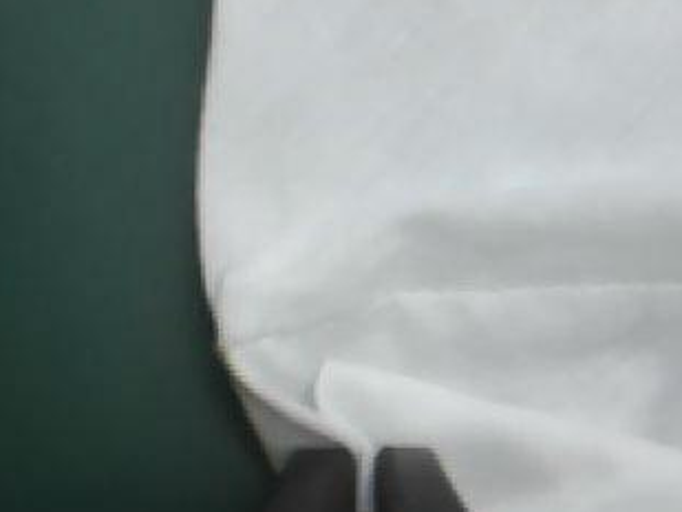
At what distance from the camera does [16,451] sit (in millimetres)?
121

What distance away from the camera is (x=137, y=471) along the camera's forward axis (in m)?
0.122

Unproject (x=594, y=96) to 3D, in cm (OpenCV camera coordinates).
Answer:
(3.2, -2.0, 13.7)

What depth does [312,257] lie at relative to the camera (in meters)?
0.128

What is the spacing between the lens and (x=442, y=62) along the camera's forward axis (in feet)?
0.450

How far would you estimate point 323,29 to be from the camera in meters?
0.138

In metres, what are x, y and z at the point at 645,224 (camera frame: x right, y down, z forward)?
(0.037, -0.004, 0.133)

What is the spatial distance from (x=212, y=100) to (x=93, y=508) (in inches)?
1.96

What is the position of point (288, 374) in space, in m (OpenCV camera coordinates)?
(-0.006, 0.014, 0.127)

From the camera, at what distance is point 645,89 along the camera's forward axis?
0.138m

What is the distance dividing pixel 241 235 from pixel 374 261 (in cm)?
1.6

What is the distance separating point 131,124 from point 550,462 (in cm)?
6.3

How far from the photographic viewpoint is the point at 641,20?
14.1cm

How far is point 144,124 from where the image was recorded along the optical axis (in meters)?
0.131

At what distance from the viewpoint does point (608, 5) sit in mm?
141

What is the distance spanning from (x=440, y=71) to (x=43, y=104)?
4.8cm

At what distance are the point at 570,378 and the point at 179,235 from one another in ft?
0.164

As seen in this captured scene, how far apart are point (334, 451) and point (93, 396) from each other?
2.8 centimetres
